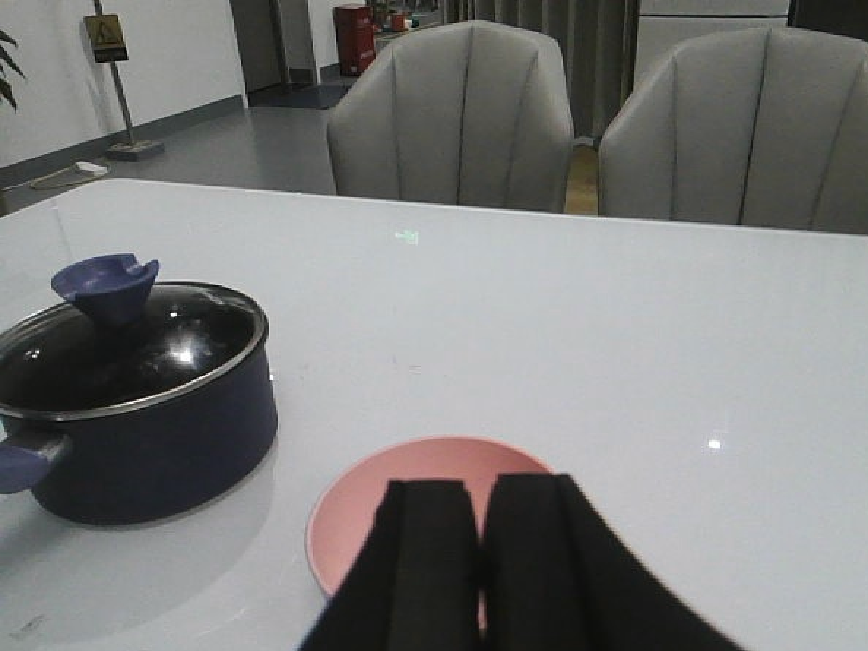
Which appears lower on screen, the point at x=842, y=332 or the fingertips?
The fingertips.
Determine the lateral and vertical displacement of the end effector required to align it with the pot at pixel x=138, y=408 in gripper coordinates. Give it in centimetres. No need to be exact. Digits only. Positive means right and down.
(-18, 11)
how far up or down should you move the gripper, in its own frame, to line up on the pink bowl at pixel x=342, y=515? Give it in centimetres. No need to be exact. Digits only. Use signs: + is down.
15
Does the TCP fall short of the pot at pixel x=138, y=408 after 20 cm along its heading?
Yes.
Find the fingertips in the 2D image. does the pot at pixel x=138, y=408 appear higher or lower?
Higher.
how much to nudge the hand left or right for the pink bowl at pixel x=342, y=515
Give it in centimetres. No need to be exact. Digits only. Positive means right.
-7
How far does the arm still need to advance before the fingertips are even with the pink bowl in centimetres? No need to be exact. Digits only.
22
